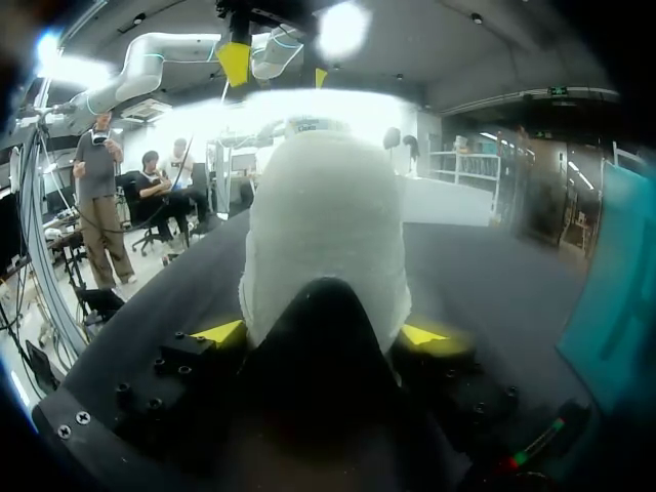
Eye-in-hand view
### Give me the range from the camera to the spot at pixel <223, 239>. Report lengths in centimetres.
33 centimeters

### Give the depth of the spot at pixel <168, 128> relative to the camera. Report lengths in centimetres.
347 centimeters

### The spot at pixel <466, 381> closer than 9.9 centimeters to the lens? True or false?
true

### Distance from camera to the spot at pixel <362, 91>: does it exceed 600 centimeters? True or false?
false

